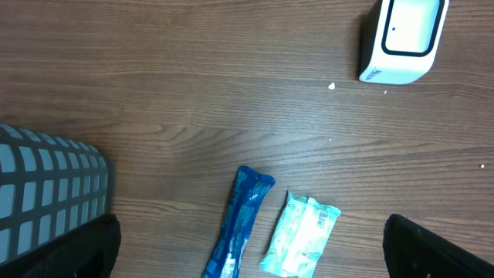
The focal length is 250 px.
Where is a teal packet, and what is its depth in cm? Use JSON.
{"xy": [307, 219], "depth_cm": 37.3}
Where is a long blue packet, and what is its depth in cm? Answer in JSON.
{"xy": [255, 184], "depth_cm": 37.6}
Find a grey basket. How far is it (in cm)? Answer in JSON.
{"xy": [55, 170], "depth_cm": 25.3}
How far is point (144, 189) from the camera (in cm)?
41.1
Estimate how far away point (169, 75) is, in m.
0.423
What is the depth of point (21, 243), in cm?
21.4
